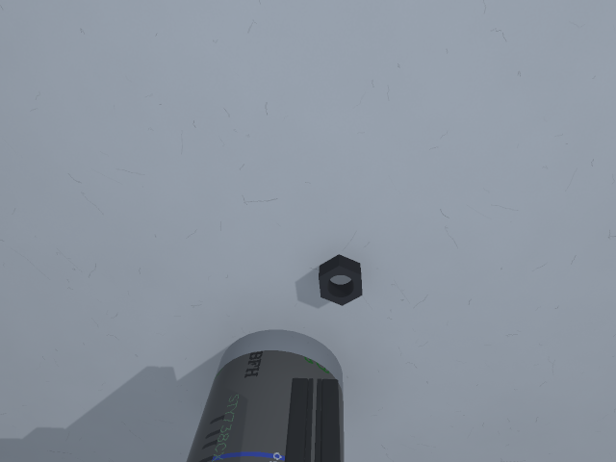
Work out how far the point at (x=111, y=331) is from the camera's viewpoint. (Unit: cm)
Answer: 22.0 centimeters.
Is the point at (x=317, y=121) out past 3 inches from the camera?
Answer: Yep.
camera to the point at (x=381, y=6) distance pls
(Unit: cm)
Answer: 14.1 centimeters.
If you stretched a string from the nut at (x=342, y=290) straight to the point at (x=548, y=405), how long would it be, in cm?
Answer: 14.3 centimeters.
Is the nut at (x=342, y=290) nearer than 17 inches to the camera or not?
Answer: Yep.
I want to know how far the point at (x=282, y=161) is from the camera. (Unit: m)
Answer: 0.170 meters.
